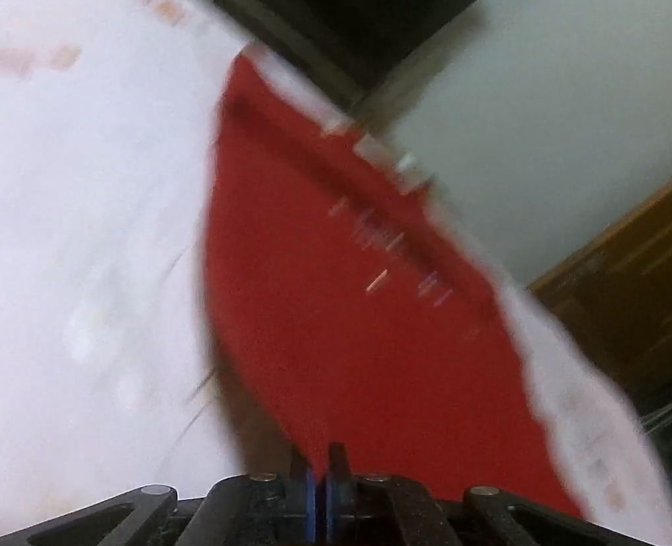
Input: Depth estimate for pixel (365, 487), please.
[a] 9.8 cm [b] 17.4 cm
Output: a
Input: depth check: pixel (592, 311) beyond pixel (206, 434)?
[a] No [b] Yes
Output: b
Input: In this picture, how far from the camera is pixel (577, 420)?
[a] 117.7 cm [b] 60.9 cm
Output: b
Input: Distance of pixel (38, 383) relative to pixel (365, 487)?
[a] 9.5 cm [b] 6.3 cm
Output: a
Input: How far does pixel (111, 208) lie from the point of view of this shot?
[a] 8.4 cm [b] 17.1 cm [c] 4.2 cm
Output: b
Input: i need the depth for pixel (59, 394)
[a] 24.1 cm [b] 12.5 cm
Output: b
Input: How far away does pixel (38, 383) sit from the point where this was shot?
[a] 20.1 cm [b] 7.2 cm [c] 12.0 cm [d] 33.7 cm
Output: c
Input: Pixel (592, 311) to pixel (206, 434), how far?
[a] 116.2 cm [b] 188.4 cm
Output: b
